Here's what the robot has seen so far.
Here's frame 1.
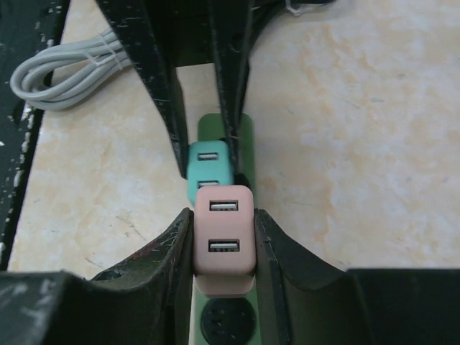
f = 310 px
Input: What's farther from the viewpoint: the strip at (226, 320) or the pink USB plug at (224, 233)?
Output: The strip
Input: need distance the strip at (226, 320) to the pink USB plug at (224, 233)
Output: 4.3 inches
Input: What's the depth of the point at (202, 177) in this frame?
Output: 7.3 inches
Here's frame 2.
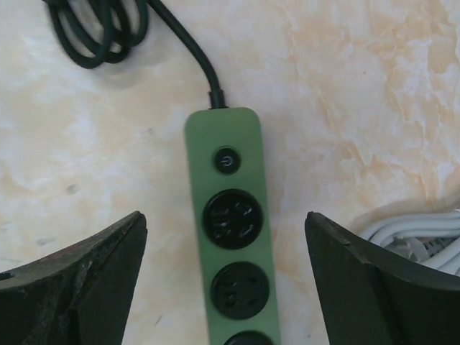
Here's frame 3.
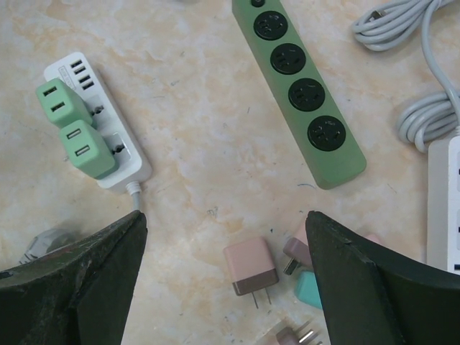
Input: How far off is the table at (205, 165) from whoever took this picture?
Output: 13.1 inches
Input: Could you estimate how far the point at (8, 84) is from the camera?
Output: 14.6 inches
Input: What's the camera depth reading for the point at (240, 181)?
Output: 12.8 inches
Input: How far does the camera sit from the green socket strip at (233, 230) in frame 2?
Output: 7.3 inches
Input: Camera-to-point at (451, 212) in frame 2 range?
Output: 8.6 inches
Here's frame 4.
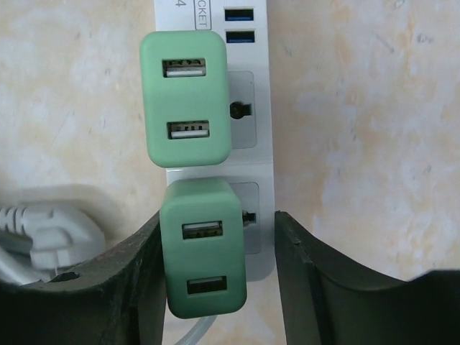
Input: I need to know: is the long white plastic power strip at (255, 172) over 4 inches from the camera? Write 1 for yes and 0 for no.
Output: 1
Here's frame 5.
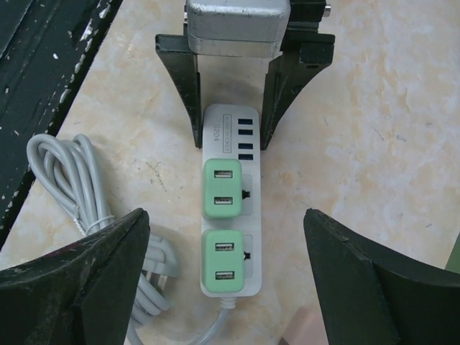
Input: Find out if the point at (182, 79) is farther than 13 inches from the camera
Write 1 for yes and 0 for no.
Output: 0
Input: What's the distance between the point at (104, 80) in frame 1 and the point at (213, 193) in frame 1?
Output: 9.0 inches
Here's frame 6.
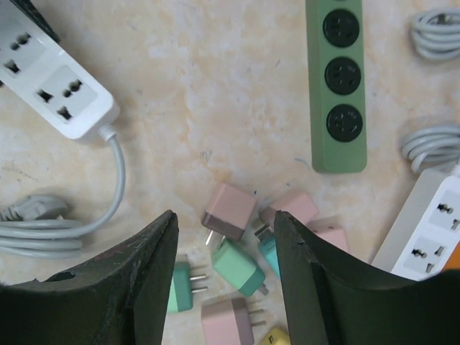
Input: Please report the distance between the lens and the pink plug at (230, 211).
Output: 11.3 inches
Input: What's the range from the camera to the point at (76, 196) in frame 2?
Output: 8.0 inches
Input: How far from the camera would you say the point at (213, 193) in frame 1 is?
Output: 5.2 inches
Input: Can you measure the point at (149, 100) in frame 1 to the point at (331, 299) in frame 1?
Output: 11.1 inches
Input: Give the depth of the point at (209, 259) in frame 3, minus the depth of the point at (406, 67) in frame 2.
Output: 3.2 inches
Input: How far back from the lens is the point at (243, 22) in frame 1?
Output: 5.8 inches
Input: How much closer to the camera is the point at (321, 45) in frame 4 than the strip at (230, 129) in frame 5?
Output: 3.6 inches
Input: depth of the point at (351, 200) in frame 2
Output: 8.9 inches
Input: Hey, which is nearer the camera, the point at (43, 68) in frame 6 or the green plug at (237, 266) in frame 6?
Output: The point at (43, 68) in frame 6
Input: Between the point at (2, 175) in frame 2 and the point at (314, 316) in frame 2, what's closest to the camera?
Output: The point at (2, 175) in frame 2
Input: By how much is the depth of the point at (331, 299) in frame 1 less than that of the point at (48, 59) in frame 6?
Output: 7.8 inches
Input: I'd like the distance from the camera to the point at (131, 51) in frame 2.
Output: 7.9 inches
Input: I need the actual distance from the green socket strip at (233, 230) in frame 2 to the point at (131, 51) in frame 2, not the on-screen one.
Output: 5.2 inches
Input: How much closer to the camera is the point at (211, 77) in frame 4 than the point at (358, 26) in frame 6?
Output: 7.9 inches
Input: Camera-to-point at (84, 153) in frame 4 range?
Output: 6.9 inches
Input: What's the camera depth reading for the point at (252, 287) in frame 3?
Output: 10.8 inches
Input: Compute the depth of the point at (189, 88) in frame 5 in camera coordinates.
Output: 8.7 inches
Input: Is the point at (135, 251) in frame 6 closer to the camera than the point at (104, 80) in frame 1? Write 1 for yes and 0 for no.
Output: 1
